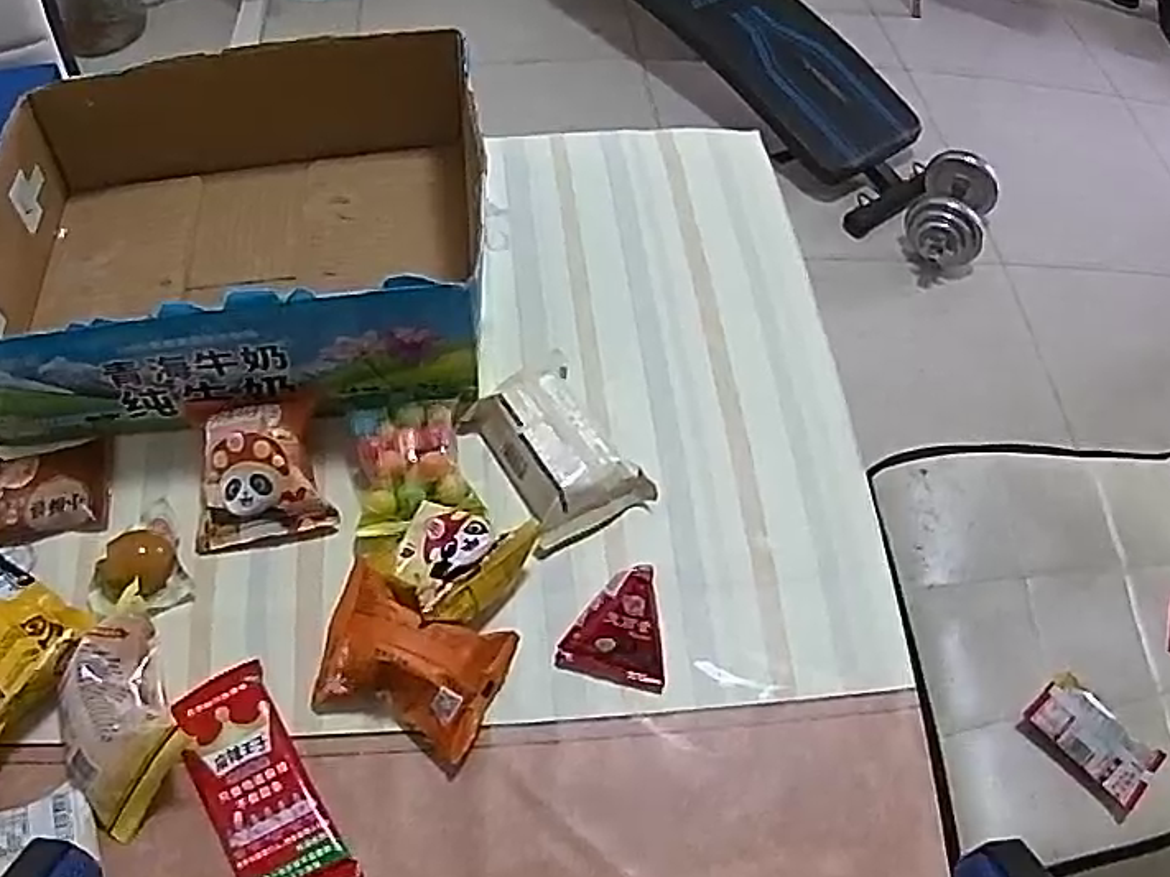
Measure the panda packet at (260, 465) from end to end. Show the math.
Real size ~ 8.1 cm
Edges: (252, 407), (271, 544)
Size in pixels = sqrt((271 - 252)**2 + (544 - 407)**2) = 138 px
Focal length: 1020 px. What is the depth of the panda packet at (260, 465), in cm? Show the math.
Depth = focal length * real size / size in pixels = 1020 * 8.1 / 138 = 59.9 cm
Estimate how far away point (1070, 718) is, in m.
0.785
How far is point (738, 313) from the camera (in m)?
0.665
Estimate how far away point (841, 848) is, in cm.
50.3
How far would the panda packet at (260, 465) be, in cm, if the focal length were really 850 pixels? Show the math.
Depth = focal length * real size / size in pixels = 850 * 8.1 / 138 = 49.9 cm
